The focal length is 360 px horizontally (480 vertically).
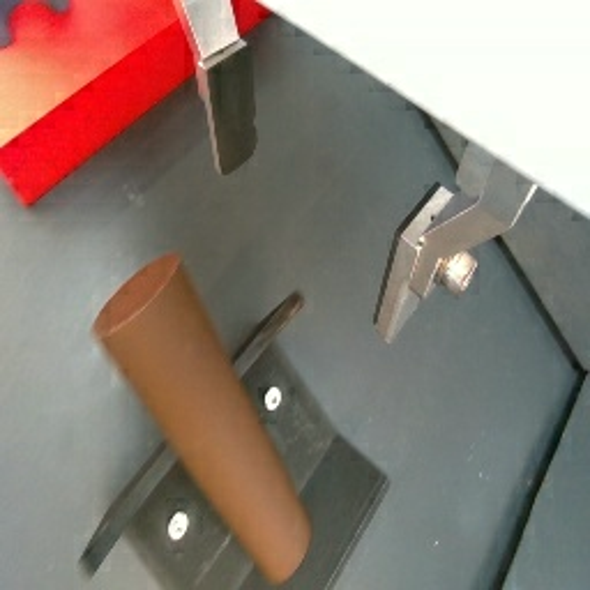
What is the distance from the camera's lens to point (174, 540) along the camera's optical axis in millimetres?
200

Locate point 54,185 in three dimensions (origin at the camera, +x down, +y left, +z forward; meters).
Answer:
(-0.049, 0.141, 0.215)

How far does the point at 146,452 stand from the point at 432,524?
0.203 metres

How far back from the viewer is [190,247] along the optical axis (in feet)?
0.777

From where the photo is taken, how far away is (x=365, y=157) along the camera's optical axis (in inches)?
11.59

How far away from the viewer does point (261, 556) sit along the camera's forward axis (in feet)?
0.611

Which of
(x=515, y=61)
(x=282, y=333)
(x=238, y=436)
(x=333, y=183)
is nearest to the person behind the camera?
(x=515, y=61)

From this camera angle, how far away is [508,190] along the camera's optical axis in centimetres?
9.4

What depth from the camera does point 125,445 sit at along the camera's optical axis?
8.12 inches

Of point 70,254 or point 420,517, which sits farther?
point 420,517

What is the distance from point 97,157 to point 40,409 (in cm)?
11.8

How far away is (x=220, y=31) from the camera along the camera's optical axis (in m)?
0.123

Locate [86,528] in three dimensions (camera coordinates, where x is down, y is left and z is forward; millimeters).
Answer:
(96, 110, 194)

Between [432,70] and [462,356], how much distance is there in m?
0.255

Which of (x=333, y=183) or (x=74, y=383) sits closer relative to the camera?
(x=74, y=383)

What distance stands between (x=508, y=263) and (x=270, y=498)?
27.6 cm

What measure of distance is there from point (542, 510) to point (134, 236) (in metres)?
0.336

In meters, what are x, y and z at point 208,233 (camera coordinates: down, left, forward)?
(-0.031, 0.054, 0.242)

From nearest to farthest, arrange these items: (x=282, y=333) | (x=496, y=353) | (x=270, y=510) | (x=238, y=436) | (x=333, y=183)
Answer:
(x=238, y=436) < (x=270, y=510) < (x=282, y=333) < (x=333, y=183) < (x=496, y=353)

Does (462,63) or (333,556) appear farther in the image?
(333,556)

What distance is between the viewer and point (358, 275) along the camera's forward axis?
27.4 cm

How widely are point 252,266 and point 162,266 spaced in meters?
0.120

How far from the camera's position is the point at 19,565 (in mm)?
182
